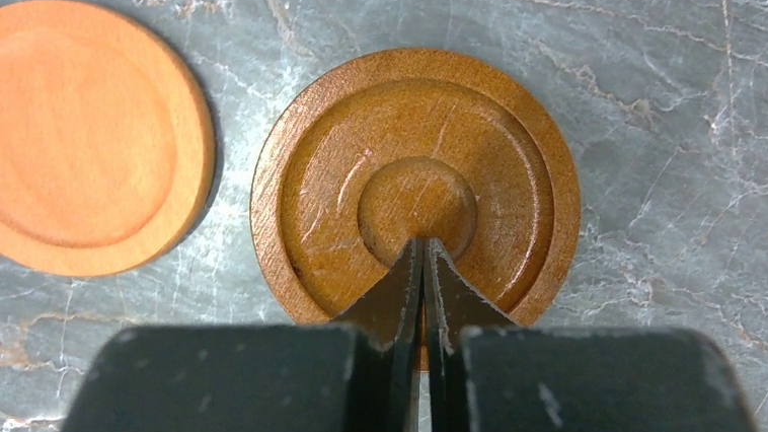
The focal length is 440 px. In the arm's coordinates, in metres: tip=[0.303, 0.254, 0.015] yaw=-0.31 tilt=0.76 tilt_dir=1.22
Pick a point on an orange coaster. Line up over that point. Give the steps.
Orange coaster: pixel (108, 142)
Spot straight below the gripper: (423, 242)
Offset right in the picture ≈ -0.104 m
Offset up in the picture ≈ 0.036 m
Picture right, in the arm's axes = (cos(yaw), sin(yaw)) = (cos(-0.31), sin(-0.31)) = (0.952, -0.305)
Picture up, in the arm's axes = (-sin(yaw), cos(yaw)) = (0.305, 0.952)
Move = offset right × picture right + offset up × picture up = -0.104 × (0.952, -0.305) + 0.036 × (0.305, 0.952) = (-0.088, 0.066) m
Target = tip + move = (0.303, 0.254) + (-0.088, 0.066) = (0.215, 0.320) m
Distance to move = √((-0.088)² + 0.066²) = 0.110 m
Lined up already (within 0.02 m)? 0.110 ≥ 0.02, so no
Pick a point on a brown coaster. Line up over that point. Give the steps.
Brown coaster: pixel (415, 147)
Spot straight below the gripper: (423, 242)
Offset right in the picture ≈ -0.003 m
Offset up in the picture ≈ 0.034 m
Picture right, in the arm's axes = (cos(yaw), sin(yaw)) = (cos(-0.31), sin(-0.31)) = (0.952, -0.305)
Picture up, in the arm's axes = (-sin(yaw), cos(yaw)) = (0.305, 0.952)
Move = offset right × picture right + offset up × picture up = -0.003 × (0.952, -0.305) + 0.034 × (0.305, 0.952) = (0.008, 0.033) m
Target = tip + move = (0.303, 0.254) + (0.008, 0.033) = (0.311, 0.287) m
Distance to move = √(0.008² + 0.033²) = 0.034 m
Lined up already (within 0.02 m)? 0.034 ≥ 0.02, so no
